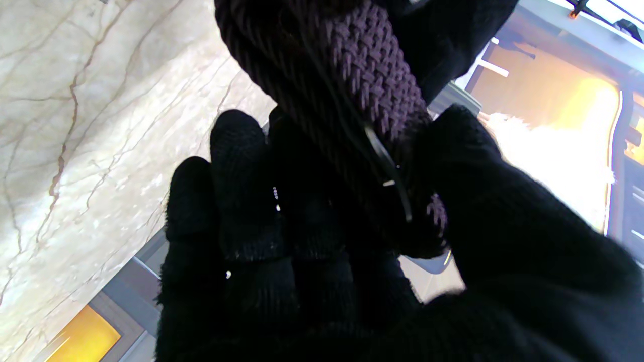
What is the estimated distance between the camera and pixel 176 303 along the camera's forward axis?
0.088m

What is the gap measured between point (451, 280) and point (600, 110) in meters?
0.654

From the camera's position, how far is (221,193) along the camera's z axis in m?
0.090

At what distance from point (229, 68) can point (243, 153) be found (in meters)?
0.260

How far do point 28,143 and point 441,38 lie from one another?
9.60 inches

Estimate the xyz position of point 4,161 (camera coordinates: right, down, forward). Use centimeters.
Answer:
(-19.3, -1.2, 16.3)

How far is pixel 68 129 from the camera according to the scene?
18.7cm

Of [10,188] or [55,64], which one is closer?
[55,64]

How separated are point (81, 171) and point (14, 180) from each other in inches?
1.77

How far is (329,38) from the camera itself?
0.072 meters

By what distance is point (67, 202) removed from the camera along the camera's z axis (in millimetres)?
226

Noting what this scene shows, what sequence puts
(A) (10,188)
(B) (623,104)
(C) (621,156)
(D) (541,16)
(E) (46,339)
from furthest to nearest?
(D) (541,16) → (B) (623,104) → (C) (621,156) → (E) (46,339) → (A) (10,188)

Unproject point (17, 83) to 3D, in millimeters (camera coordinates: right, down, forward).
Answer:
(-164, -53, 145)

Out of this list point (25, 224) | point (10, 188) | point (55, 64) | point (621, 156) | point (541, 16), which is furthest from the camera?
point (541, 16)

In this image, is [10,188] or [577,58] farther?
[577,58]

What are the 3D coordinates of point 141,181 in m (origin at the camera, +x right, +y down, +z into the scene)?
(-0.197, 0.001, 0.298)

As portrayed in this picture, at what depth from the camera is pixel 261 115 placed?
47.5cm

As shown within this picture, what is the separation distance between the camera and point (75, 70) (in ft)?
0.546

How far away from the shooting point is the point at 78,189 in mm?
228

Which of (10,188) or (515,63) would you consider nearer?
(10,188)

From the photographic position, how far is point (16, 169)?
17.3 centimetres

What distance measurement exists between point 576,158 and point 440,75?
688mm

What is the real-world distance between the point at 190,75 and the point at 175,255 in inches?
8.72
